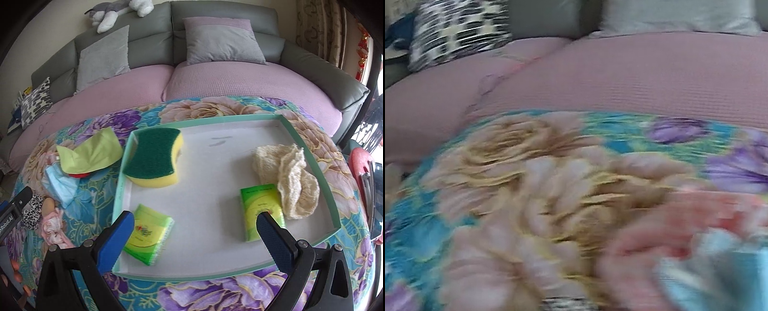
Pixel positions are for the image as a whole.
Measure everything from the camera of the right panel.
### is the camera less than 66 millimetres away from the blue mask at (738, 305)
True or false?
false

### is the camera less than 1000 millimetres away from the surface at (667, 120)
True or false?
true

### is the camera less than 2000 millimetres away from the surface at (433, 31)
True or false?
true

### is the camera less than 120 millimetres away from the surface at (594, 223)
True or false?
false

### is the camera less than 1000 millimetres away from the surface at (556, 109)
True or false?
true

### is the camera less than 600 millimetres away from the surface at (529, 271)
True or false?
true

